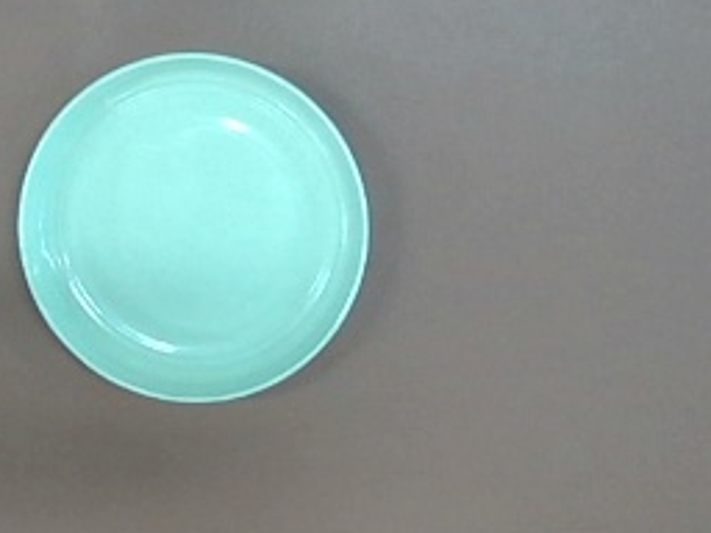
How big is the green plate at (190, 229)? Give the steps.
True span ≈ 19.8 cm
Edge pixels: (70, 104), (317, 352)
Span in the image = √((317 − 70)² + (352 − 104)²) = 350 px
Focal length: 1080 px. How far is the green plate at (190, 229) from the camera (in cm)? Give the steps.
Distance from the camera = focal length × true span / span in the image = 1080 × 19.8 / 350 = 61.1 cm
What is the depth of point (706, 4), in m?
0.596
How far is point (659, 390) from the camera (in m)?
0.640
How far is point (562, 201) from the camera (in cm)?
62.1
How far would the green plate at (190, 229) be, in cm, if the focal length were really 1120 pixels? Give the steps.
Distance from the camera = focal length × true span / span in the image = 1120 × 19.8 / 350 = 63.4 cm
